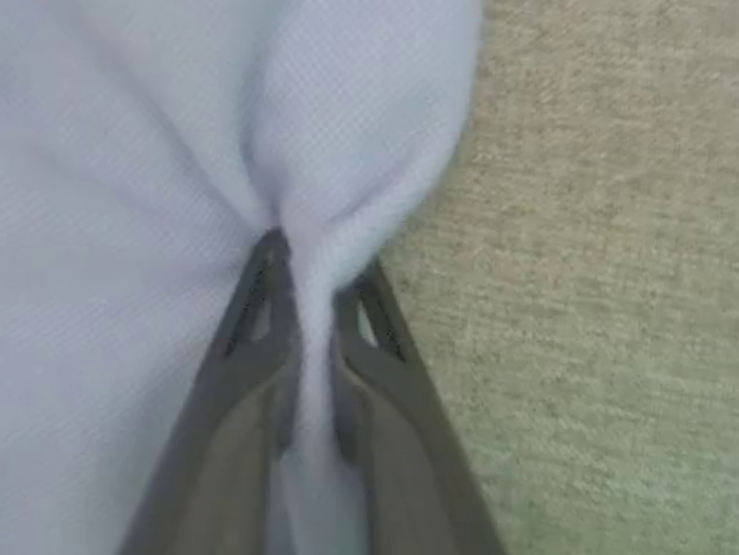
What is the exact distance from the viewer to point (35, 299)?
0.333 ft

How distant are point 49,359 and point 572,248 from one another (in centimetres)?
7.6

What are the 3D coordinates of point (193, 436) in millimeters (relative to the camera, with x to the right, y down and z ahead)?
(-17, 16, 70)

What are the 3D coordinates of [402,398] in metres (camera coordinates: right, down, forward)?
(0.003, 0.012, 0.077)

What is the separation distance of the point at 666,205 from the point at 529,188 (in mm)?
18

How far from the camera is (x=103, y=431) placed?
98mm

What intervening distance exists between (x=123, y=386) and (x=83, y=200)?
28 millimetres

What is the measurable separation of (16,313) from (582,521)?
3.34 inches

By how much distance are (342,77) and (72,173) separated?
4.4 cm

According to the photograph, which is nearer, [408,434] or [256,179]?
[408,434]

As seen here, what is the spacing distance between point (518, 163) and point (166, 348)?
56 millimetres

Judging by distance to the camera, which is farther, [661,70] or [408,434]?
[661,70]

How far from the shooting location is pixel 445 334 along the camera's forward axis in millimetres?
105

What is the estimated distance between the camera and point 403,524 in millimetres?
68

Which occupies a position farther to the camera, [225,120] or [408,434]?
[225,120]

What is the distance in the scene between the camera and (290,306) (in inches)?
3.47

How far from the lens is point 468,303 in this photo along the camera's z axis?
0.104 m

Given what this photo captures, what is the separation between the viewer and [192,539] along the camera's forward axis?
6.3cm

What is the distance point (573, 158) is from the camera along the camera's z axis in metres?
0.102

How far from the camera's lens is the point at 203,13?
0.310ft

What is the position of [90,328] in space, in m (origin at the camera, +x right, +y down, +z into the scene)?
(-0.040, 0.008, 0.101)
